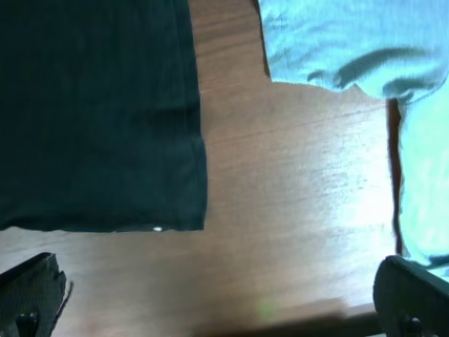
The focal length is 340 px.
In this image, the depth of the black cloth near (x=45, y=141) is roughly 28.2 cm.
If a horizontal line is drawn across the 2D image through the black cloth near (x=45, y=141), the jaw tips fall below it.
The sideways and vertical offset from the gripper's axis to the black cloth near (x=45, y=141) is 14.5 cm to the left and 4.2 cm down.
